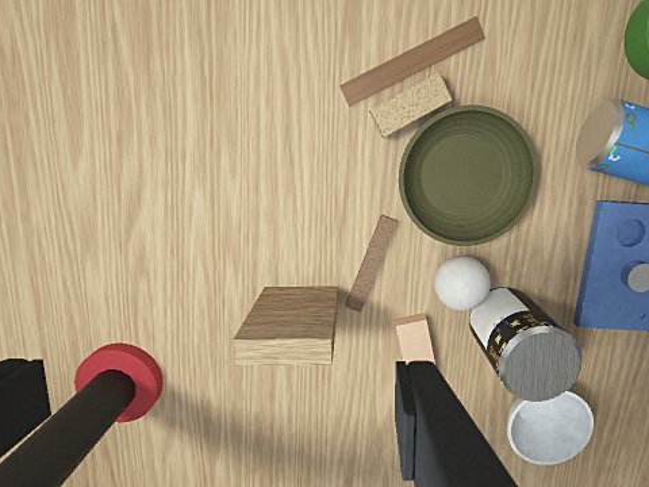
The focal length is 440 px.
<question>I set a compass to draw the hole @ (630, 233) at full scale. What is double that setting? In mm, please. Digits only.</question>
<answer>30</answer>
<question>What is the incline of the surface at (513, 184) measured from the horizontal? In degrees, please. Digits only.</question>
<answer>43</answer>
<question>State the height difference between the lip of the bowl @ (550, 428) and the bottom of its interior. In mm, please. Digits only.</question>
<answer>40</answer>
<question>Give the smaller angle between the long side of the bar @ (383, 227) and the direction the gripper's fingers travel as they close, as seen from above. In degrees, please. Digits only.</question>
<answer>69</answer>
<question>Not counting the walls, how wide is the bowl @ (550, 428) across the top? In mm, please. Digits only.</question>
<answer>85</answer>
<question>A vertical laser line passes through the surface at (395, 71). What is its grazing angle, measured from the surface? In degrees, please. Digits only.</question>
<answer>90</answer>
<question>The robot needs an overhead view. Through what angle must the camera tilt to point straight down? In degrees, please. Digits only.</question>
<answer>14</answer>
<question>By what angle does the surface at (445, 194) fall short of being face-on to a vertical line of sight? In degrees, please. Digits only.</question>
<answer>0</answer>
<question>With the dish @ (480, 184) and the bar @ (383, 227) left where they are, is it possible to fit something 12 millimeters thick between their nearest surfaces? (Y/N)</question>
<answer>Y.</answer>
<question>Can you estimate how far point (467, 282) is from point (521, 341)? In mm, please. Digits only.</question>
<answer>74</answer>
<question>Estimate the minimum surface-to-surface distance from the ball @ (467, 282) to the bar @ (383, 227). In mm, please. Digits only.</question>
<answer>57</answer>
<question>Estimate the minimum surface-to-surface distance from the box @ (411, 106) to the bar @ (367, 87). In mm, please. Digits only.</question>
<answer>9</answer>
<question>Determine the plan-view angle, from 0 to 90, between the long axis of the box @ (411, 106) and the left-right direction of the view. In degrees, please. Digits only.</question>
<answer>29</answer>
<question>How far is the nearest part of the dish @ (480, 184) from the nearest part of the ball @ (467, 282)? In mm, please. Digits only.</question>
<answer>12</answer>
